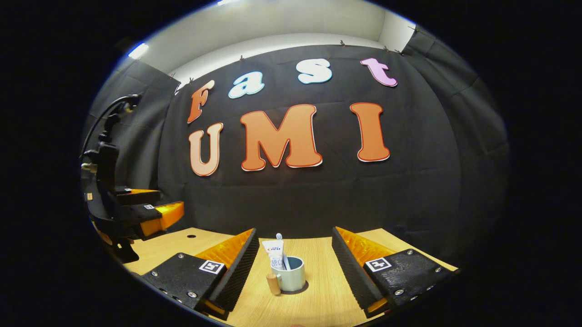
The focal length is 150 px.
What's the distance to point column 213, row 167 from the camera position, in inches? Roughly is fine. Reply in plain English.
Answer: The distance from the camera to point column 213, row 167 is 28 in.
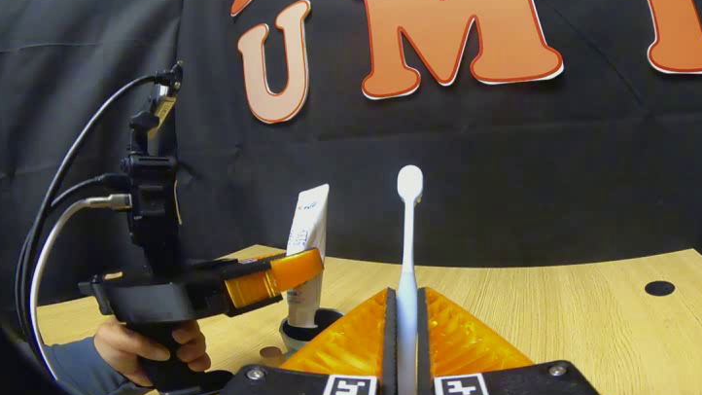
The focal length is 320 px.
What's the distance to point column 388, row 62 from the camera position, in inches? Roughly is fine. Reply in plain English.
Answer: The distance from the camera to point column 388, row 62 is 21 in.
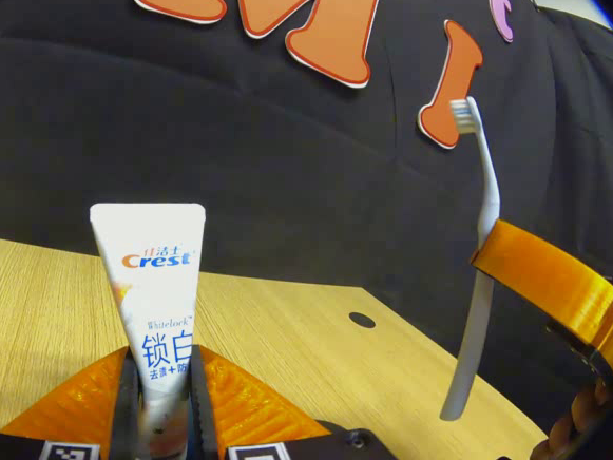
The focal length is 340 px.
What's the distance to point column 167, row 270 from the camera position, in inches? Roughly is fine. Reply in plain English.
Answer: The distance from the camera to point column 167, row 270 is 4 in.
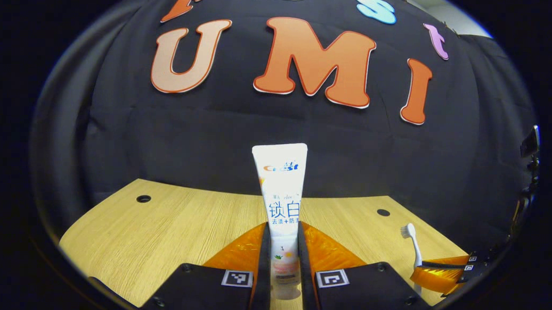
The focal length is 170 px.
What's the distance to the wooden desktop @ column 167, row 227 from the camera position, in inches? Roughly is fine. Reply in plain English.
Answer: The distance from the camera to the wooden desktop @ column 167, row 227 is 14 in.
